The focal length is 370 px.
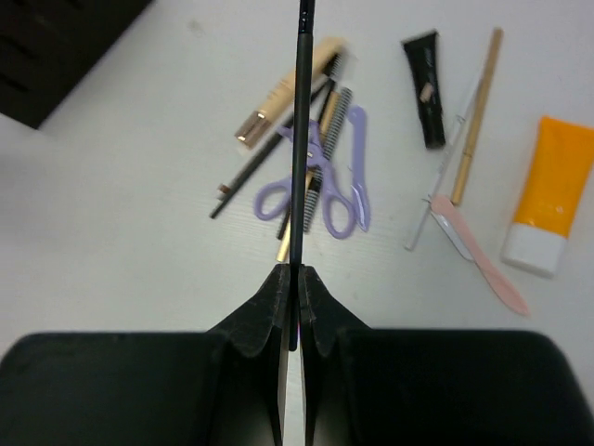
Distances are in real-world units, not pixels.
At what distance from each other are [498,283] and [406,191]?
0.320 ft

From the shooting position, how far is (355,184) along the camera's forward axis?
30.9 cm

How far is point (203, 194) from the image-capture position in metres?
0.339

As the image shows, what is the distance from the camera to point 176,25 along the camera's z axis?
1.273ft

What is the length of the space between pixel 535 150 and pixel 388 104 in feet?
0.396

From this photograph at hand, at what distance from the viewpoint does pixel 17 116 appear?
1.165 feet

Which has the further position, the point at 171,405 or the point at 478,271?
the point at 478,271

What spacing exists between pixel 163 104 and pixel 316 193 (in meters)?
0.189

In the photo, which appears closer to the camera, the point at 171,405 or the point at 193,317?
the point at 171,405

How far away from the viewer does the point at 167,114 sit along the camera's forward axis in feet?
1.201

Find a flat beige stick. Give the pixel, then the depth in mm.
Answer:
[283,92], 333 mm

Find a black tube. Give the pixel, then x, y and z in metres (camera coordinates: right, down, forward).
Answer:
[425, 88], at (0.108, -0.109, 0.298)

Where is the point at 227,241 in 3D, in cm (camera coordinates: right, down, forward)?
(-5.8, 1.7, 32.4)

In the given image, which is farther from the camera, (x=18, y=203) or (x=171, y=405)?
(x=18, y=203)

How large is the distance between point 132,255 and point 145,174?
0.080 metres

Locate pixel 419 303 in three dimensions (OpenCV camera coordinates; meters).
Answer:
(0.097, 0.063, 0.280)

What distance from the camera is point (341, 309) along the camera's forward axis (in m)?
0.094

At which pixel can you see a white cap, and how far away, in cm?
[534,249], 25.7 cm

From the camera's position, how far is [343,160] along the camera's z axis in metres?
0.316

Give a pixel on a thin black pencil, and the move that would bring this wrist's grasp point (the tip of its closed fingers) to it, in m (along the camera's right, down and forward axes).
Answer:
[303, 131], offset (0.003, -0.055, -0.010)

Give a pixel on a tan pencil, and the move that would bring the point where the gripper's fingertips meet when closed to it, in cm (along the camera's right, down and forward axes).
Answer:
[478,115], offset (15.2, -10.8, 14.9)

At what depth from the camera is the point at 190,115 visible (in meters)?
0.360
